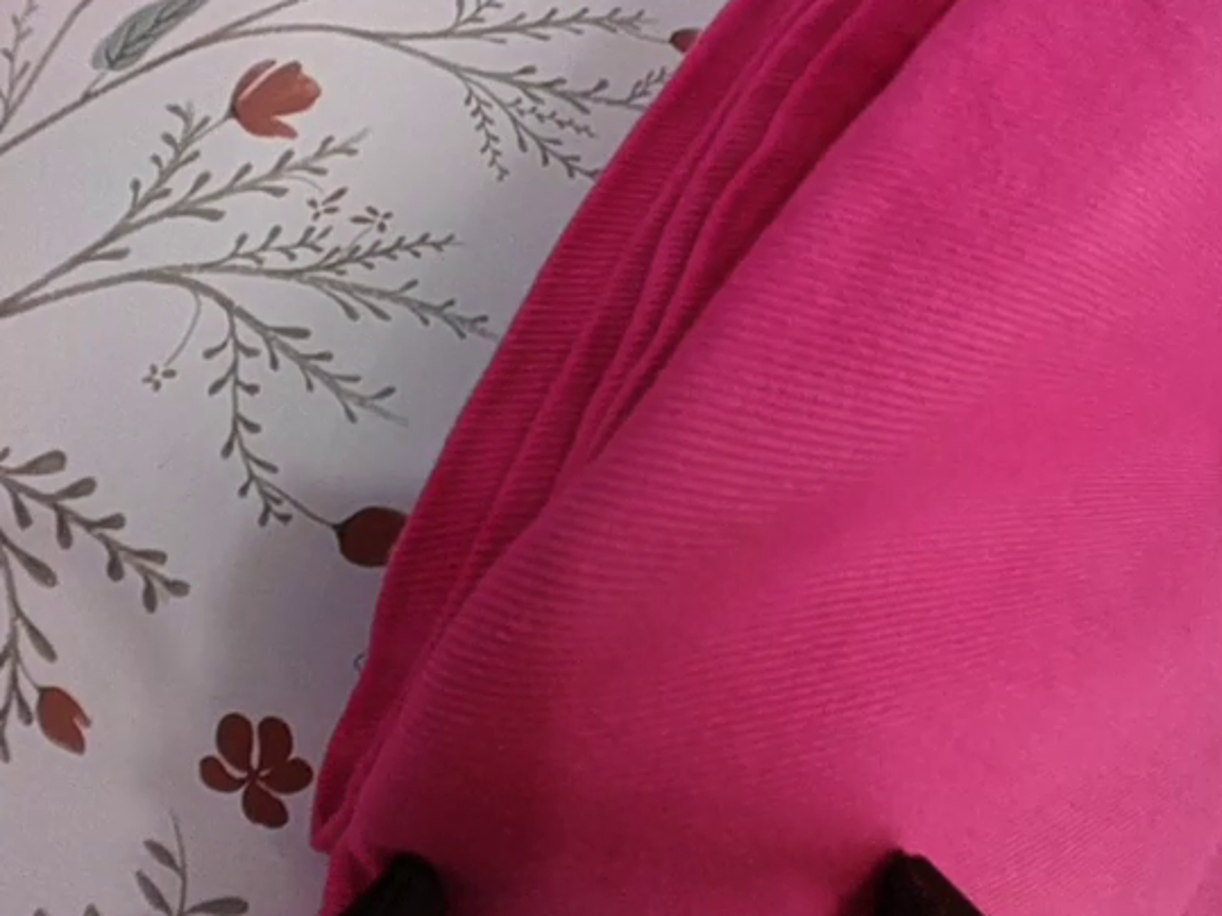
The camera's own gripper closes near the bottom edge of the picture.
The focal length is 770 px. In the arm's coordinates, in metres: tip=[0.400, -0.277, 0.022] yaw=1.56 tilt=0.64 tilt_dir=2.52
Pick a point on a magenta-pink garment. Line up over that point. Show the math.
Magenta-pink garment: at (846, 536)
Spot straight below the gripper: (658, 895)
Error right in the picture ≈ 0.017 m
Error up in the picture ≈ 0.047 m
Picture right, in the arm's axes = (cos(yaw), sin(yaw)) = (cos(1.56), sin(1.56)) = (0.011, 1.000)
Picture up, in the arm's axes = (-sin(yaw), cos(yaw)) = (-1.000, 0.011)
Move = error right × picture right + error up × picture up = 0.017 × (0.011, 1.000) + 0.047 × (-1.000, 0.011) = (-0.047, 0.018) m
Goal = tip + move = (0.400, -0.277) + (-0.047, 0.018) = (0.353, -0.259) m
Length of the move = √((-0.047)² + 0.018²) = 0.050 m
Lined up already (within 0.02 m)? 0.050 ≥ 0.02, so no
